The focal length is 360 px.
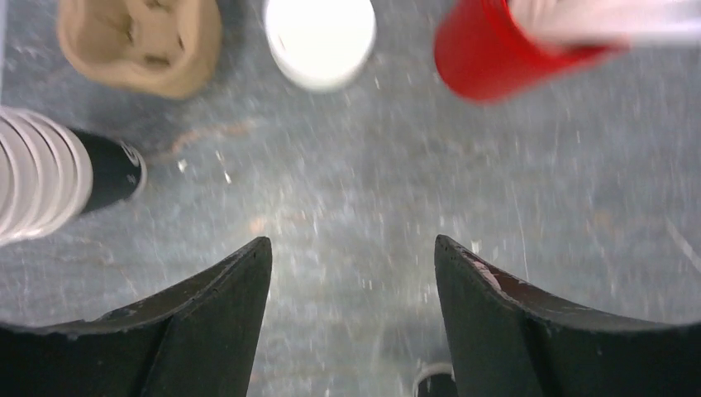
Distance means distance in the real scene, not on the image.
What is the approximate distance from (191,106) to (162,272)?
0.17 meters

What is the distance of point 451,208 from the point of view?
1.220 ft

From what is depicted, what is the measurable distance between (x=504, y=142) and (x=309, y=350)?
0.30 m

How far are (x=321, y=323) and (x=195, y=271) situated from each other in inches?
5.67

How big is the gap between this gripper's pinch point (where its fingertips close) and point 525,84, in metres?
0.21

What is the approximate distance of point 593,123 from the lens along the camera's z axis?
0.37m

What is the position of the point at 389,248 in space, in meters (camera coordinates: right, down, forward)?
(0.035, 0.051, 0.375)

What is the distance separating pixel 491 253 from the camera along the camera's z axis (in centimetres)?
37.8

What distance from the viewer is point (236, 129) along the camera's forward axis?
35.9cm

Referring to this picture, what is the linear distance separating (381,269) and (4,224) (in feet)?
0.96

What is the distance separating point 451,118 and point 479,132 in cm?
3.2

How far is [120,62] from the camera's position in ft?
0.91

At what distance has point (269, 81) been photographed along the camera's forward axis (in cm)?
35.5

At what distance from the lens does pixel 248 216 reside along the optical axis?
0.37 metres

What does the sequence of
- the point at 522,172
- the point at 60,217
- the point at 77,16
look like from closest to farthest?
1. the point at 60,217
2. the point at 77,16
3. the point at 522,172

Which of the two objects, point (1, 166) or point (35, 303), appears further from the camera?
point (35, 303)

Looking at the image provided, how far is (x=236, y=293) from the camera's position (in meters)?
0.10

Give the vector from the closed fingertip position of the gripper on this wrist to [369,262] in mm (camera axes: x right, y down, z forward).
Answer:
(16, 47, 227)

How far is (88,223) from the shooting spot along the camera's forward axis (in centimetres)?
36.5

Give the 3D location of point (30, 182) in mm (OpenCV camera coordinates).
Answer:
(-199, -11, 216)

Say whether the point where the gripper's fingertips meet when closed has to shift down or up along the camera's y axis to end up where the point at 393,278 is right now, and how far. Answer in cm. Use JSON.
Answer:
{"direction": "down", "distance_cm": 6.5}

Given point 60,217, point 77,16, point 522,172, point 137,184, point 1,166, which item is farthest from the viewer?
point 522,172

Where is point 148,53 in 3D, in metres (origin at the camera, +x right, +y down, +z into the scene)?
(-0.184, -0.130, 0.314)

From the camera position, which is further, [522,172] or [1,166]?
[522,172]

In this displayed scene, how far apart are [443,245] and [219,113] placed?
296mm

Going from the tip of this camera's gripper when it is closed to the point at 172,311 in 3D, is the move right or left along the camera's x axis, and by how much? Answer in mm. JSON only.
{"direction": "left", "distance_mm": 37}
